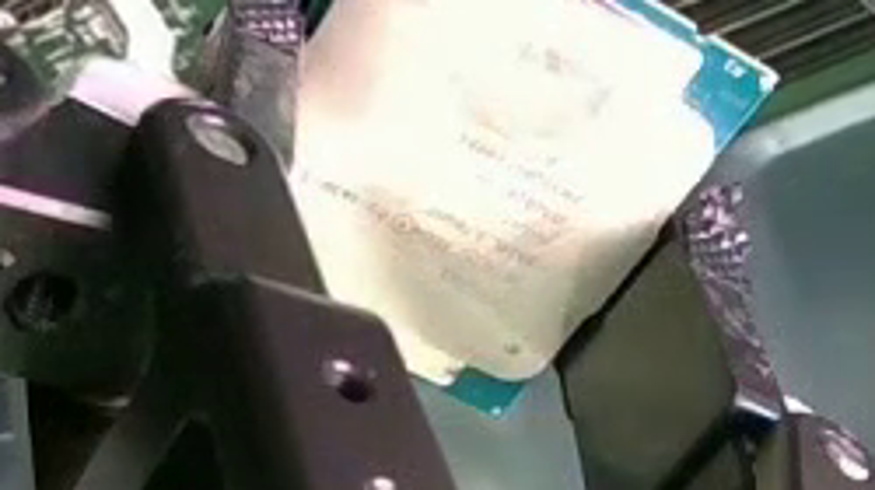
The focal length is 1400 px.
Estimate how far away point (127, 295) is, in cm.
10.8
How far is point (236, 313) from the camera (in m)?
0.088
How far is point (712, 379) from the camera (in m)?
0.132
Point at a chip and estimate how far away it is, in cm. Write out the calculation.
Pixel: (523, 145)
Edge pixels: (301, 45), (643, 250)
Span in the image = sqrt((643 - 301)^2 + (250 - 45)^2) = 399 px
Actual span: about 4.3 cm
Depth = focal length * actual span / span in the image = 1400 * 4.3 / 399 = 15.1 cm
